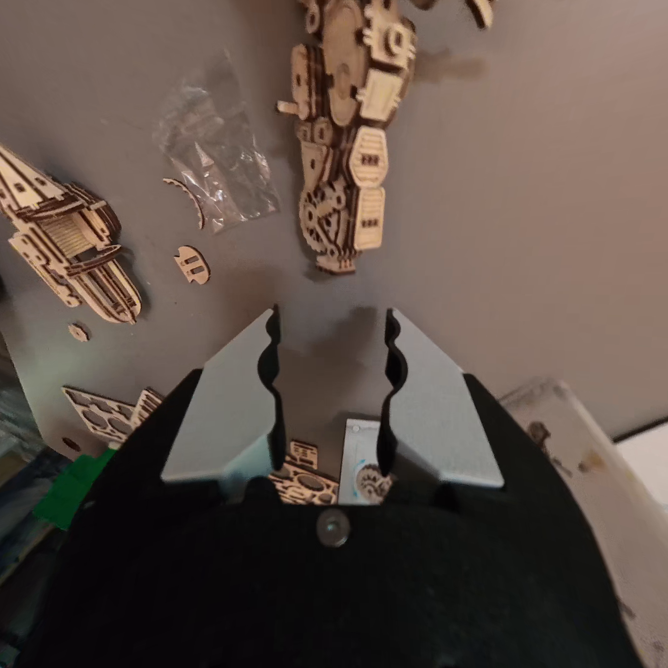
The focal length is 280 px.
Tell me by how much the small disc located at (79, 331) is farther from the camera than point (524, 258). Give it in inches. 5.4 inches
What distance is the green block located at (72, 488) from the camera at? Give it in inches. 14.2 inches
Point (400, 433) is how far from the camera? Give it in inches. 2.8 inches
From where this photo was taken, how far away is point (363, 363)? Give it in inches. 8.1 inches
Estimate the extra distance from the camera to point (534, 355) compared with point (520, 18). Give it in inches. 2.6 inches
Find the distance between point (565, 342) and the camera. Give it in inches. 6.2 inches
